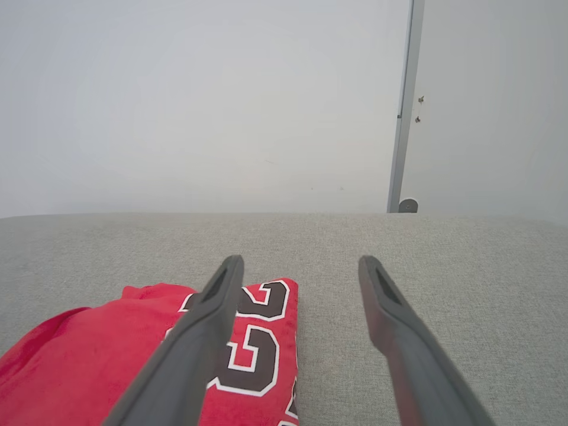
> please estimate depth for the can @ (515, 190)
Not in frame.
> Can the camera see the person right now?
No.
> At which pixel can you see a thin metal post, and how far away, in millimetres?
(404, 112), 564 millimeters
